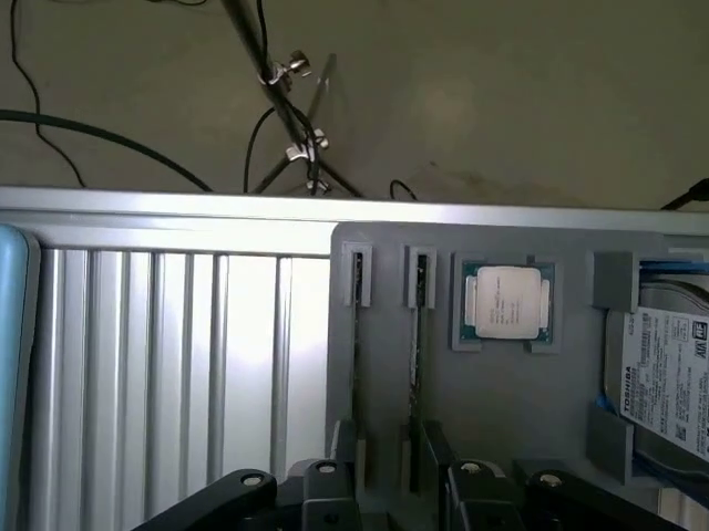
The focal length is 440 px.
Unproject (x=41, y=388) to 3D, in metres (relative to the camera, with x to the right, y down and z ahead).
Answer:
(-0.195, 0.074, 0.269)

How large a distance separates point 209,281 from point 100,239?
73mm

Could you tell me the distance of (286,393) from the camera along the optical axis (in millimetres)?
273

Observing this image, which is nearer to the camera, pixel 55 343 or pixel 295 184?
pixel 55 343

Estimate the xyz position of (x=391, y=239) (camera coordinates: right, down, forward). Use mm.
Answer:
(23, -19, 266)

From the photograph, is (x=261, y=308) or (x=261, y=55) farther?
(x=261, y=55)

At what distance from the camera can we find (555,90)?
114.1 centimetres

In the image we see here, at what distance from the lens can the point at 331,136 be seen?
44.16 inches

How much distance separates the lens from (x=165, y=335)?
10.67 inches

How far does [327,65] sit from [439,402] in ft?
3.48

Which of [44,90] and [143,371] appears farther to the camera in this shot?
[44,90]

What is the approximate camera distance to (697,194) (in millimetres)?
693

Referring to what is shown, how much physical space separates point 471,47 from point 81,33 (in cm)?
101.2

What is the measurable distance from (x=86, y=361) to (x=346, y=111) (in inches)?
38.78

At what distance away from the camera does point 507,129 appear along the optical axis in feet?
3.73

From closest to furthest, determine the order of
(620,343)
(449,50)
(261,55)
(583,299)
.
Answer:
(620,343)
(583,299)
(261,55)
(449,50)

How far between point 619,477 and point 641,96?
4.078 ft

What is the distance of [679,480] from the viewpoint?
204mm

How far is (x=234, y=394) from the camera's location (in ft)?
0.89

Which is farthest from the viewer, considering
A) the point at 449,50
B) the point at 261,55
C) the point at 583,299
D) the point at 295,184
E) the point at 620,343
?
the point at 449,50

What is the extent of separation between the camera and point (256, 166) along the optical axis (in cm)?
110.5

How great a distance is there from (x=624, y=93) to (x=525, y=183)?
0.36 metres

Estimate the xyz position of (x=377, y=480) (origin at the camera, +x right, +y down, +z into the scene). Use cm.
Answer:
(1.4, 12.9, 26.5)
